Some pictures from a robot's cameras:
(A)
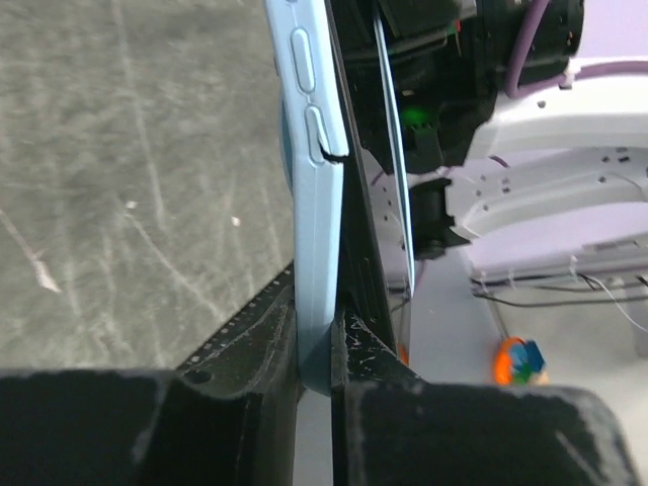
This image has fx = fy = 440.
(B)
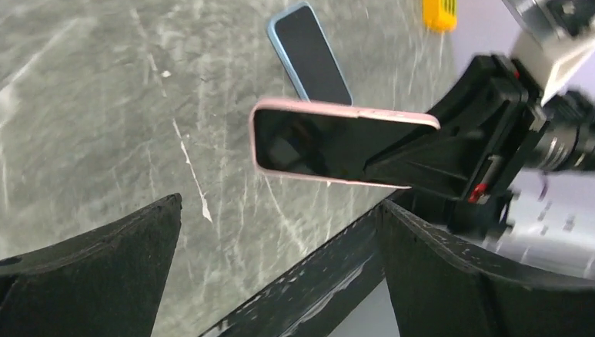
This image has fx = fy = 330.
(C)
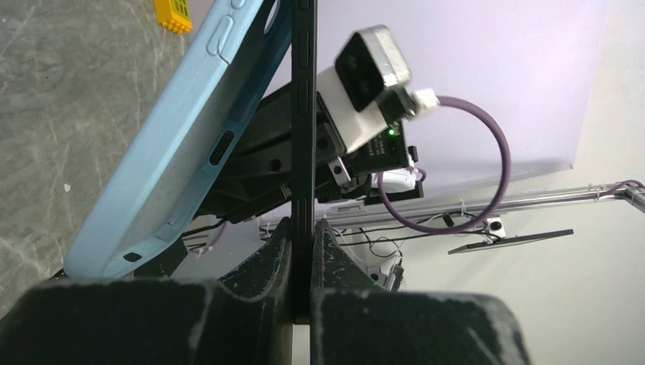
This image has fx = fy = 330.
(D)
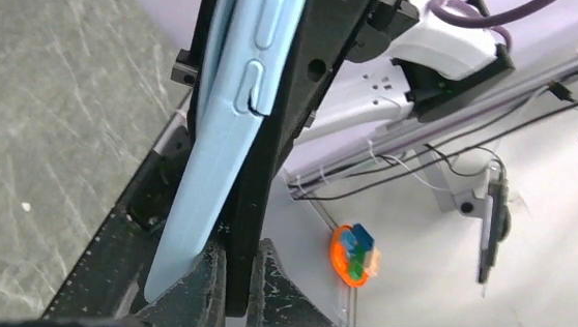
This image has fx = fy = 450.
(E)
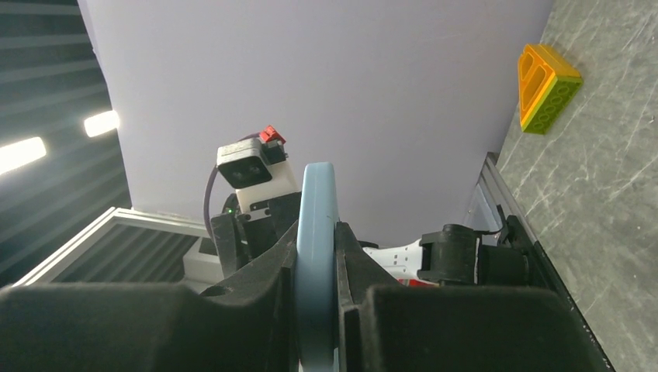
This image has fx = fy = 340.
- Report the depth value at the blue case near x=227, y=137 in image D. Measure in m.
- 0.113 m
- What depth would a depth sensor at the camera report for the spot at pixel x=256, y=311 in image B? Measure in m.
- 0.379 m
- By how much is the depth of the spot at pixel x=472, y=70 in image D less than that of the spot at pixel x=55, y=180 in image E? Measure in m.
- 1.717 m
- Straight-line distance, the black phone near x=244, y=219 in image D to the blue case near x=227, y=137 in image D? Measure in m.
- 0.026 m
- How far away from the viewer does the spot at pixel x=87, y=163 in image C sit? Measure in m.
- 0.408 m
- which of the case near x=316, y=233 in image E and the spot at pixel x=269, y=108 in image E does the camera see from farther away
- The spot at pixel x=269, y=108 in image E
